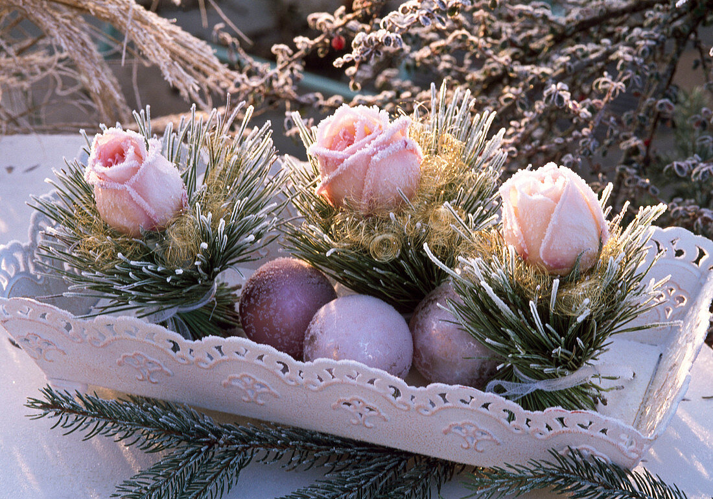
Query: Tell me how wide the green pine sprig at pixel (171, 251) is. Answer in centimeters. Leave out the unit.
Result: 14.4
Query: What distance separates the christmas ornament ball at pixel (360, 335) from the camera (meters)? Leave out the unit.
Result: 0.546
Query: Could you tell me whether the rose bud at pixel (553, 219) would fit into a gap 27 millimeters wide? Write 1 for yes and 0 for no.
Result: 0
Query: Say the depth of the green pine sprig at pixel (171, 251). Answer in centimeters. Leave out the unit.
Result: 56.3
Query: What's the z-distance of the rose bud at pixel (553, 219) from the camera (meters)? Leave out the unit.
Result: 0.507
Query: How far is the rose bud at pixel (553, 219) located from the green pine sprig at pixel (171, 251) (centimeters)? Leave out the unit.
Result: 21.8
